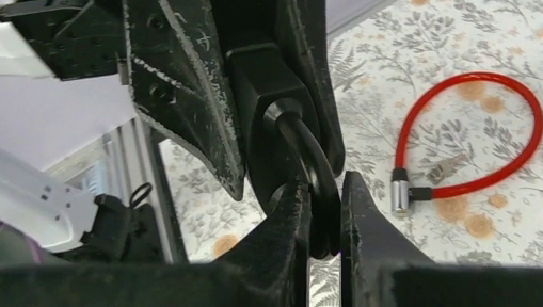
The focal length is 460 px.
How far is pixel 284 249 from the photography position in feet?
0.280

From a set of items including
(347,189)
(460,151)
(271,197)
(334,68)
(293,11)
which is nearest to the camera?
(347,189)

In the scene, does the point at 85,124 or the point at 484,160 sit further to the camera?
the point at 85,124

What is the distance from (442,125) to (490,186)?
0.112 meters

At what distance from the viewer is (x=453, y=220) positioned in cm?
53.2

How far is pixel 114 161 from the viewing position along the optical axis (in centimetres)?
84.6

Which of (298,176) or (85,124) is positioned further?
(85,124)

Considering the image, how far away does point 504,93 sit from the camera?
1.939ft

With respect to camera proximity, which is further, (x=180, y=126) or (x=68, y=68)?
(x=68, y=68)

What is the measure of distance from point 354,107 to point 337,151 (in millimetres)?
538

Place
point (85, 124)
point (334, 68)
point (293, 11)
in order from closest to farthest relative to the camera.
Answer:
point (293, 11) → point (334, 68) → point (85, 124)

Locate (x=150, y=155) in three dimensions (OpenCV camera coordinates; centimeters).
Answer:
(-20.2, 0.1, 81.7)

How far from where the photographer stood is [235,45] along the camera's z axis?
0.573ft

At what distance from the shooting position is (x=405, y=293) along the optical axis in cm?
3.3

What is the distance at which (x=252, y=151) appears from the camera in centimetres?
15.2

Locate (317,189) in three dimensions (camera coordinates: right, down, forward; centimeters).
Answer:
(1.3, 1.0, 12.6)

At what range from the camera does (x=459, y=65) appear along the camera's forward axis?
64.7 centimetres

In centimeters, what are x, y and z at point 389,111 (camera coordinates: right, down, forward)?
(17.3, -6.1, 65.6)

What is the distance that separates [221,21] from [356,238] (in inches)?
5.27

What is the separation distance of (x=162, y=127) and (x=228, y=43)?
43 millimetres

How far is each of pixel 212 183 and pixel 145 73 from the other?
544mm

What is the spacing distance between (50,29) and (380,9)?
0.620 metres

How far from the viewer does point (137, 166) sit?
0.815 metres
